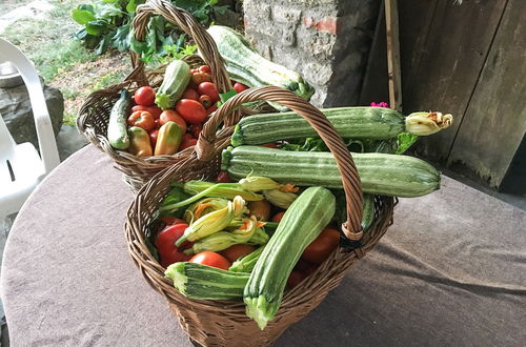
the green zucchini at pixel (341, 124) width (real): 5.3 centimetres
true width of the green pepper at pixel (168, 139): 4.6 centimetres
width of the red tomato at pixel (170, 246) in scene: 5.9 centimetres
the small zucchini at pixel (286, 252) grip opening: 4.8 centimetres
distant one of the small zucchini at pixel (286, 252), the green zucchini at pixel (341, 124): the green zucchini
